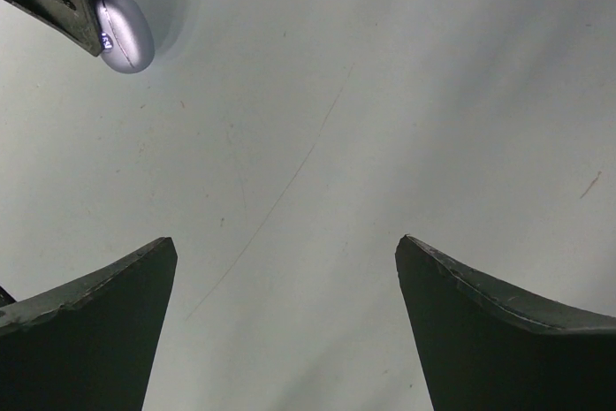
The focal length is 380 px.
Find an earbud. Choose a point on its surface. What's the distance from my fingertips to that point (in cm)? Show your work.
Where the fingertips would meet: at (285, 244), depth ~ 14.9 cm
Earbud: at (128, 50), depth ~ 30.2 cm
Forward = object depth - fingertip depth = 30.2 - 14.9 = 15.3 cm
Right of the fingertips ~ -12.6 cm
Down from the fingertips ~ -13.7 cm
Total distance = sqrt(forward**2 + right**2 + down**2) = sqrt(15.3**2 + (-12.6)**2 + (-13.7)**2) = 24.1 cm
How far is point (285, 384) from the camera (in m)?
0.315
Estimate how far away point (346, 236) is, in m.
0.311
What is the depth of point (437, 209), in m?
0.302
